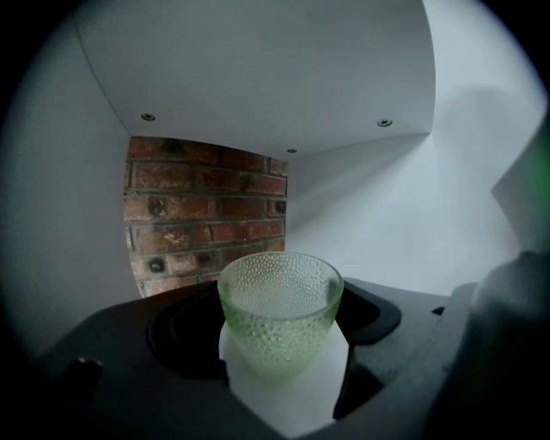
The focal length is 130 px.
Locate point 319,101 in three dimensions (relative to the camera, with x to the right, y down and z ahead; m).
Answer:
(0.034, -0.092, 0.079)

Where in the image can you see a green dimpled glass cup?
(279, 301)

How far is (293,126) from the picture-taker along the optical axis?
0.397 ft

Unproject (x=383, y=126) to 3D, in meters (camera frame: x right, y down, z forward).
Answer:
(0.105, -0.090, 0.089)

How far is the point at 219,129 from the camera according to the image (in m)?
0.12

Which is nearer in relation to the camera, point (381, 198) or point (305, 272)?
point (305, 272)

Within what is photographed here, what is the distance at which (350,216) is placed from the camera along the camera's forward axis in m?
0.15

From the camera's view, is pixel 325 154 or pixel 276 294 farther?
pixel 325 154

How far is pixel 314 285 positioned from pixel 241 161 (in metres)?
0.28

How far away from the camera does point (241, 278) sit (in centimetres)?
10.0

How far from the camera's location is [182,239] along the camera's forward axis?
21.8 cm

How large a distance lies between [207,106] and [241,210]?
8.78 inches

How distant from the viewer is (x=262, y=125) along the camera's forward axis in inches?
4.80

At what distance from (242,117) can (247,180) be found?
18.9 cm

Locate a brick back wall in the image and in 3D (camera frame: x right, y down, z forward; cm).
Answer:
(206, 211), at (-14.1, -1.3, 24.3)

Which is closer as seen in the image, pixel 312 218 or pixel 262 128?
pixel 262 128

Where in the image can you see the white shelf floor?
[288, 400]

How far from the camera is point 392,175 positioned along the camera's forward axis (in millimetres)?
109

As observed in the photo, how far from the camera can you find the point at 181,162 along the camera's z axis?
20.0cm

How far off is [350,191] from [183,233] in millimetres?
290
